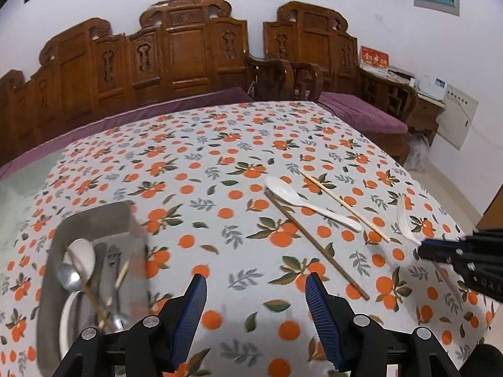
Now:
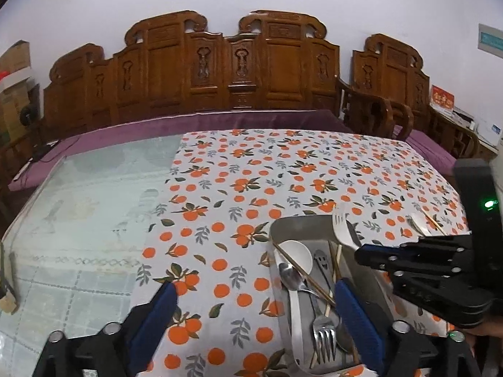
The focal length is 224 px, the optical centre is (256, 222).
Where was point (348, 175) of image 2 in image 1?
[200, 148]
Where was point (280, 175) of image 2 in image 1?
[121, 168]
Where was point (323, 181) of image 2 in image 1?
[163, 162]
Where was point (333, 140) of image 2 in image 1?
[207, 115]
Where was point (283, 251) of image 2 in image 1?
[70, 252]
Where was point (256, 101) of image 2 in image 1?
[162, 93]
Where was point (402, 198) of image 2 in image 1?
[272, 161]
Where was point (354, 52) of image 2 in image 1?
[264, 24]
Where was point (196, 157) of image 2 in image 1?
[65, 166]
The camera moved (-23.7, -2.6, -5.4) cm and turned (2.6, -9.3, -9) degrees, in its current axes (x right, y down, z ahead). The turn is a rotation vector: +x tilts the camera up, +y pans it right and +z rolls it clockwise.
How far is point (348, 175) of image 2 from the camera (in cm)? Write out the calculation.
Match in image 1: (200, 148)
Lens distortion: too large to triangulate
Estimated depth ~ 49.4 cm
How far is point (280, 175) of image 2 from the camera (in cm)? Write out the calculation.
Match in image 1: (121, 168)
Lens distortion: too large to triangulate
Estimated depth ~ 47.7 cm
